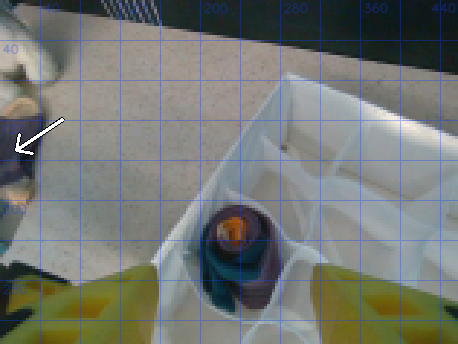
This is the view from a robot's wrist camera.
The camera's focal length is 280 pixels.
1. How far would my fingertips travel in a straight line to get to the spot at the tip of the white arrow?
Around 44.6 centimetres to the spot at the tip of the white arrow.
